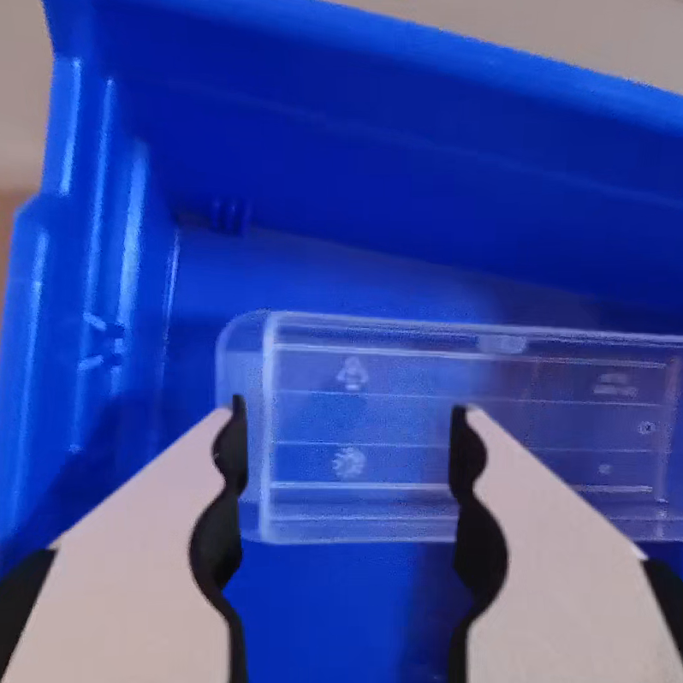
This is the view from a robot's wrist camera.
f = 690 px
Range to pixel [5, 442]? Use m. 0.097 meters.
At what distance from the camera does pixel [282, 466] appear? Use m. 0.155 meters.
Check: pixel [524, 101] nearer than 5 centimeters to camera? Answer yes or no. No.
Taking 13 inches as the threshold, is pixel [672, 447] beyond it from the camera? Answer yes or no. No.
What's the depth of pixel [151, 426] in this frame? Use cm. 19.1 centimeters.
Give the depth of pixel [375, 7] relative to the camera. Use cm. 21.2 centimeters.
